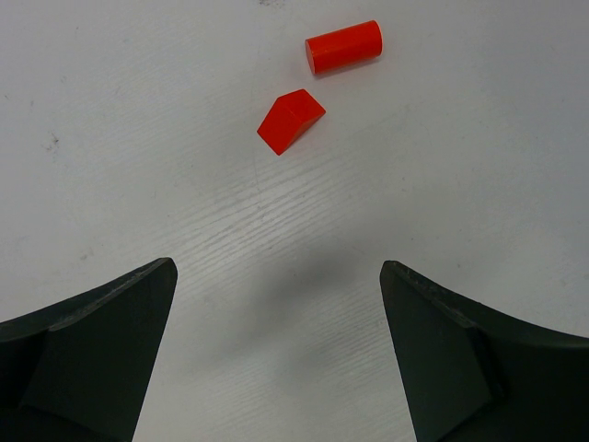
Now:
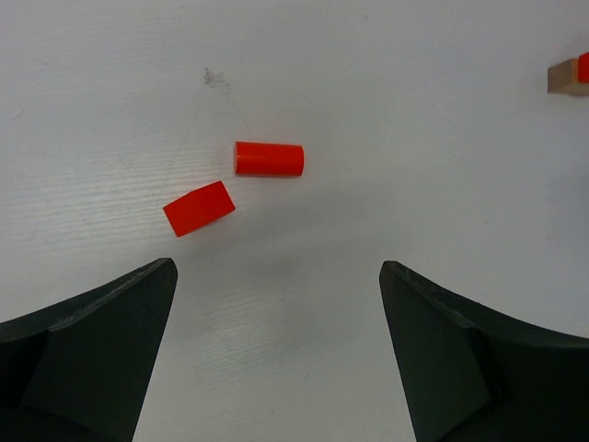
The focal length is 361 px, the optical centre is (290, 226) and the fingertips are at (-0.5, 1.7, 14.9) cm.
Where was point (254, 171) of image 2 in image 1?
[332, 66]
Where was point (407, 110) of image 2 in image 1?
out of view
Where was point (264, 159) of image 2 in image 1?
[338, 44]
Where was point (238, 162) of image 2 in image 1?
[314, 59]
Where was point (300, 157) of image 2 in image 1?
[376, 33]
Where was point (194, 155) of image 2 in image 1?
[270, 72]
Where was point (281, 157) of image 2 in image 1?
[355, 40]
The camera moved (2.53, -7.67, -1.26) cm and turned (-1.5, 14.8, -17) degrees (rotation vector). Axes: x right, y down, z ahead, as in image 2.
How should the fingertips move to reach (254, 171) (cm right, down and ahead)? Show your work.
Same point in image 1: (332, 66)
Lens distortion: small
Without the rotation = (332, 66) rotated by (1.5, -14.8, 17) degrees = (286, 62)
Disparity in y = 62 - 171 = -109 px
Pixels from centre = 62 - 226 = -164 px
Depth = (focal length · move down - pixels from centre · move ahead) / disparity = (361 · (-7.67) - (-164) · (-1.26)) / (-109) = (-2768.87 - 206.64) / (-109) = -2975.51 / (-109) = 27.3 cm
Right of the camera = (x - centre x) · depth / focal length = (254 - 290) · 27.3 / 361 = -2.7 cm
Down from the camera = (y - centre y) · depth / focal length = (171 - 226) · 27.3 / 361 = -4.2 cm
Offset = (right, down, depth) - fingertips = (-2.7, -4.2, 27.3) - (-0.5, 1.7, 14.9) = (-2.2, -5.9, 12.4) cm
Would the fingertips close on that exact spot? no
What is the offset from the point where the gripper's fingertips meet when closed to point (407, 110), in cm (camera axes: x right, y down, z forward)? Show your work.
Same point in image 1: out of view, so can't triangulate
Depth ≈ 31.1 cm
Right of the camera = (x - centre x) · depth / focal length = (407 - 290) · 31.1 / 361 = 10.1 cm
Down from the camera = (y - centre y) · depth / focal length = (110 - 226) · 31.1 / 361 = -10.0 cm
Offset = (right, down, depth) - fingertips = (10.1, -10.0, 31.1) - (-0.5, 1.7, 14.9) = (10.6, -11.7, 16.2) cm
Would the fingertips close on that exact spot? no
